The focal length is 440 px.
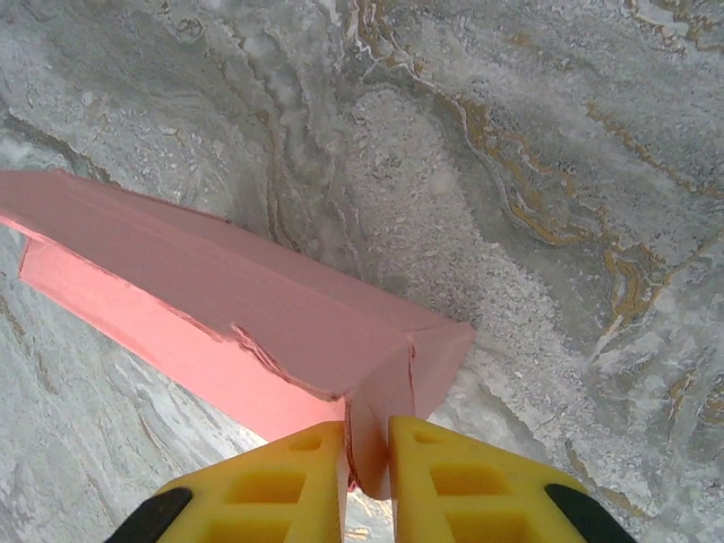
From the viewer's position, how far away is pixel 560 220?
0.632 ft

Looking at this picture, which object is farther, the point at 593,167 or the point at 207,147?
the point at 207,147

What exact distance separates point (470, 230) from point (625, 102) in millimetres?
84

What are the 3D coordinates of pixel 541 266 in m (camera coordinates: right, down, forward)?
(0.078, -0.002, 0.194)

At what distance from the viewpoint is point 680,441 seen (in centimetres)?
17.1

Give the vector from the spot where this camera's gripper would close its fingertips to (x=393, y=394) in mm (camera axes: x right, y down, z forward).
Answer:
(6, -7, 10)

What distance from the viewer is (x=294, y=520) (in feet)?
0.19

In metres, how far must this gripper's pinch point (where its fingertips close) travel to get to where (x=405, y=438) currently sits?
0.02

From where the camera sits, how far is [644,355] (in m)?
0.18

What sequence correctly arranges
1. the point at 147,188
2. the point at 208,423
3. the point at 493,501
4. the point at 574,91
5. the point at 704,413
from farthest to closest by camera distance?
the point at 147,188, the point at 208,423, the point at 574,91, the point at 704,413, the point at 493,501

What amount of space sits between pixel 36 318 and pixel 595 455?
0.35 metres

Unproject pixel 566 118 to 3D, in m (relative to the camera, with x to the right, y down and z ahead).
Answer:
(0.090, -0.068, 0.195)

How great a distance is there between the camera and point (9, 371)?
0.32 metres

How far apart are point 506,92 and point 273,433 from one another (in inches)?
7.04

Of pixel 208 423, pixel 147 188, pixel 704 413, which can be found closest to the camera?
pixel 704 413

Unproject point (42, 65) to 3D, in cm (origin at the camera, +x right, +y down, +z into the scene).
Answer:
(-24.1, -15.6, 32.9)

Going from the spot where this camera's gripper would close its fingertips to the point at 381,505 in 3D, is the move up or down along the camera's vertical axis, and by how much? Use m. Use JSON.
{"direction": "down", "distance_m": 0.077}

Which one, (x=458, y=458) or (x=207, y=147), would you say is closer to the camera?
(x=458, y=458)

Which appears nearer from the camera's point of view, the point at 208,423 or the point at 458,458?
the point at 458,458

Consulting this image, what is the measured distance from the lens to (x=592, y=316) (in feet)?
0.61

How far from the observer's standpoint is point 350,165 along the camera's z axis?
231 mm

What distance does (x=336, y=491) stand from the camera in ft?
0.24

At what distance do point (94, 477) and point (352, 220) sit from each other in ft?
0.77

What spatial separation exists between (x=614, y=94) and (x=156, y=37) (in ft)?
0.90

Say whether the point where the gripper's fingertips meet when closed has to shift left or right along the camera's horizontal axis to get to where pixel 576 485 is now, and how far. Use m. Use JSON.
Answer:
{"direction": "right", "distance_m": 0.030}

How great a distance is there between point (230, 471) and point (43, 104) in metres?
0.37

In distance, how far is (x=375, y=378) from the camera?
0.10 metres
